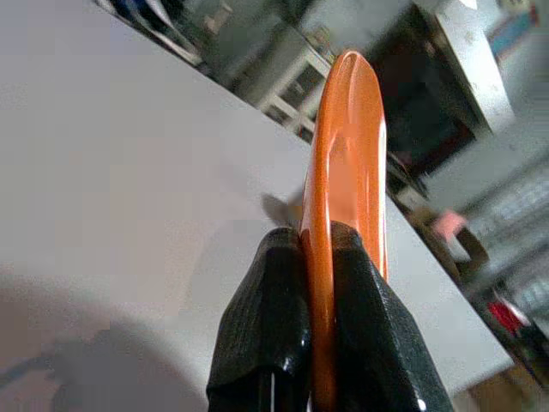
<question>Check whether the distance from the camera to the point at (340, 287) is below 4in. (Y/N)</question>
<answer>Y.</answer>
<question>Tell me by how much the point at (342, 226) is farther from the camera than the point at (323, 276).</question>
<answer>The front-to-back separation from the point at (323, 276) back to the point at (342, 226) is 0.8in.</answer>
<question>What's the depth to the point at (357, 276)?</question>
<answer>In camera coordinates, the point at (357, 276) has a depth of 2.6in.</answer>
<question>What is the distance between the camera and the point at (374, 280)?</question>
<answer>Seen from the camera, the point at (374, 280) lies at a depth of 2.6in.</answer>
<question>How far away does the point at (359, 245) sit from the point where this was shot?</question>
<answer>From the look of it, the point at (359, 245) is 3.0in from the camera.</answer>
<question>Range to the point at (282, 254)?</question>
<answer>The depth of the point at (282, 254) is 2.9in.</answer>
<question>In the actual world, the point at (282, 254) is how far from the point at (357, 276)?</question>
<answer>The point at (357, 276) lies at a distance from the point at (282, 254) of about 0.6in.</answer>
